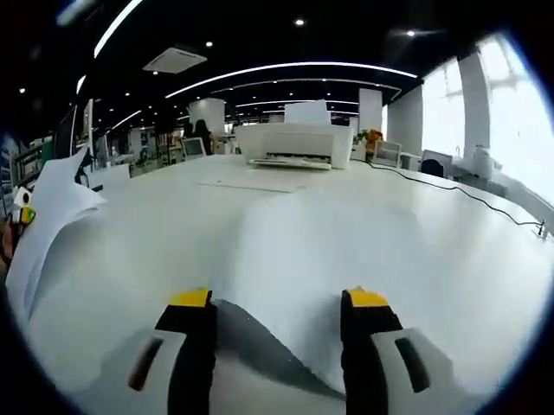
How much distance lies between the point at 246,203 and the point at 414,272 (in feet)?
0.819

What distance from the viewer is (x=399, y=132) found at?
13.865 ft

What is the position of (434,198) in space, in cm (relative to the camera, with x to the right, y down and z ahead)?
(38.3, -2.8, 32.4)

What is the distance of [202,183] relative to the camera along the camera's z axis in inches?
16.49

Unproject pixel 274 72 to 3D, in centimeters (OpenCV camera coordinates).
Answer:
(-8.1, -368.8, 385.5)

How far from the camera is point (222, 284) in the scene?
12.6 centimetres

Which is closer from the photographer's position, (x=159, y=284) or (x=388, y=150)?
(x=159, y=284)

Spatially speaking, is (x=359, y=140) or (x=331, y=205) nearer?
(x=331, y=205)

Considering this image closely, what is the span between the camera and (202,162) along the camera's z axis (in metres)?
0.816

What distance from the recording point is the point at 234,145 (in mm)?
3454

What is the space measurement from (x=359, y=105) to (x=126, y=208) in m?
5.761

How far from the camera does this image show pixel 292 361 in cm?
6.8

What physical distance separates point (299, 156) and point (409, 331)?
0.653 meters

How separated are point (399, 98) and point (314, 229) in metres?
6.302

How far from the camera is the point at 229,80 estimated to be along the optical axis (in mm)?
4118

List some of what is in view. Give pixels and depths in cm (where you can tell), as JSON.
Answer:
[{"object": "table", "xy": [173, 224], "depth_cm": 22.0}, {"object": "white printer", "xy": [290, 143], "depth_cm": 61.7}, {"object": "black cable", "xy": [469, 195]}]

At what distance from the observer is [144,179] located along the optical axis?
0.532 m

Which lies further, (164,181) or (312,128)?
(312,128)
